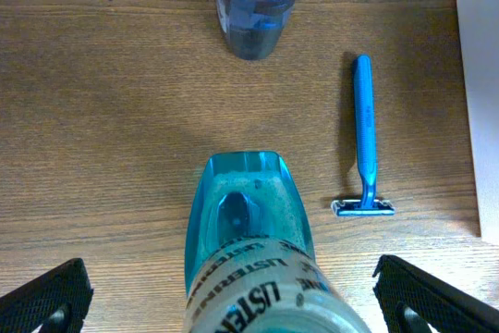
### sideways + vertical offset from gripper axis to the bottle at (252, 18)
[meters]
The alignment correction needed for the bottle at (252, 18) in gripper coordinates is 0.009 m right and 0.073 m up.

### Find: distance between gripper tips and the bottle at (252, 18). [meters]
0.132 m from the fingertips.

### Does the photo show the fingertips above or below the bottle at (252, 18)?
In the photo, the fingertips are below the bottle at (252, 18).

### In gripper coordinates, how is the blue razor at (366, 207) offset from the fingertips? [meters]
The gripper should go 0.091 m right, 0.045 m down and 0.104 m forward.

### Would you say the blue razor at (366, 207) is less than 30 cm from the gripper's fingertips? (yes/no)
Yes.

